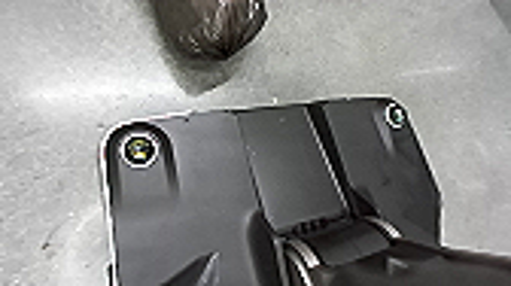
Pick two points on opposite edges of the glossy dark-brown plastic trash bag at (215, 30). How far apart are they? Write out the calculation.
Real size: about 23.0 cm
Opposite edges: (165, 30), (257, 30)
Apparent size = 257 - 165 = 92 px
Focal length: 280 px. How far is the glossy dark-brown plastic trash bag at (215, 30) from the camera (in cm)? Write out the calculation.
Depth = focal length * real size / apparent size = 280 * 23.0 / 92 = 70.0 cm
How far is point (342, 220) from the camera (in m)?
0.535
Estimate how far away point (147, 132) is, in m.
0.452
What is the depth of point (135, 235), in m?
0.415
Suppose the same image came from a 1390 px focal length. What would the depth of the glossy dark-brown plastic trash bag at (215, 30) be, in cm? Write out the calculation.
Depth = focal length * real size / apparent size = 1390 * 23.0 / 92 = 347.5 cm
